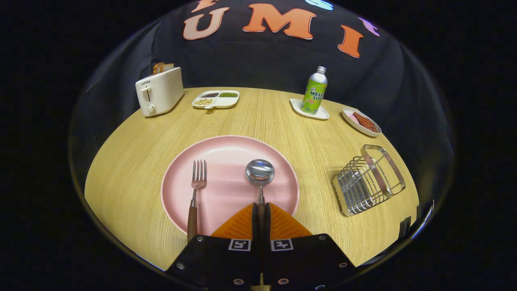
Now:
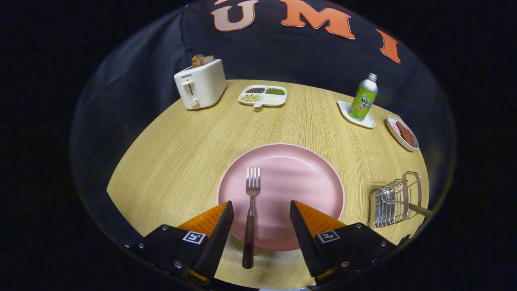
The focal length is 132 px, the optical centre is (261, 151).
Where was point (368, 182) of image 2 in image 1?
[328, 168]
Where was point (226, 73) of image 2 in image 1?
[185, 81]
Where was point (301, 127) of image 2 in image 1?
[249, 124]
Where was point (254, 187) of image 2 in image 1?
[199, 180]
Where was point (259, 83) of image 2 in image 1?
[214, 89]
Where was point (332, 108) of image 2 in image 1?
[283, 106]
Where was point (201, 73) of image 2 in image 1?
[159, 80]
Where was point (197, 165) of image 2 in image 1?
[149, 164]
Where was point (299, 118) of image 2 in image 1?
[248, 116]
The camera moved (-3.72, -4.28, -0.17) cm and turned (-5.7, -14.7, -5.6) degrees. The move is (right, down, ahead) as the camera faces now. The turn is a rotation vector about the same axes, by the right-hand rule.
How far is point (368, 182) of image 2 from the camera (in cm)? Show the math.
In image 1: (328, 168)
Lens distortion: too large to triangulate
Depth by eye ~ 20.6 cm
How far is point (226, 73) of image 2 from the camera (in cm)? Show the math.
In image 1: (185, 81)
Lens distortion: too large to triangulate
Depth by eye ~ 63.4 cm
